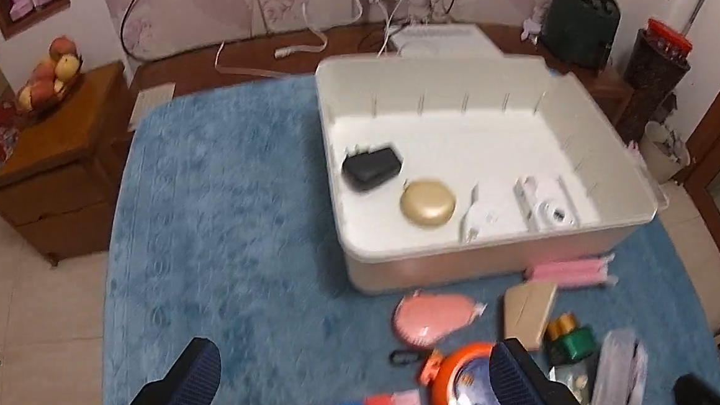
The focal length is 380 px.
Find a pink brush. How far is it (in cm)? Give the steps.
Location: (432, 314)
Endpoints: (436, 346), (439, 294)
Apparent size = √((439 - 436)² + (346 - 294)²) = 52 px
Physical size ≈ 4.5 cm
Distance from the camera = focal length × physical size / apparent size = 380 × 4.5 / 52 = 32.9 cm
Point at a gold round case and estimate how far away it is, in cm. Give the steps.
Location: (426, 201)
Endpoints: (401, 194), (454, 211)
Apparent size = √((454 - 401)² + (211 - 194)²) = 56 px
Physical size ≈ 5.5 cm
Distance from the camera = focal length × physical size / apparent size = 380 × 5.5 / 56 = 37.3 cm
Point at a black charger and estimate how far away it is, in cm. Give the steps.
Location: (371, 166)
Endpoints: (367, 149), (376, 188)
Apparent size = √((376 - 367)² + (188 - 149)²) = 40 px
Physical size ≈ 4.2 cm
Distance from the camera = focal length × physical size / apparent size = 380 × 4.2 / 40 = 39.9 cm
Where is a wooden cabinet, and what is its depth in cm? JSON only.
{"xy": [51, 172], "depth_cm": 74.8}
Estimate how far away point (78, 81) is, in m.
0.866
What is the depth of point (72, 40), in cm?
80.4
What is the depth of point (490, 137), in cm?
44.0
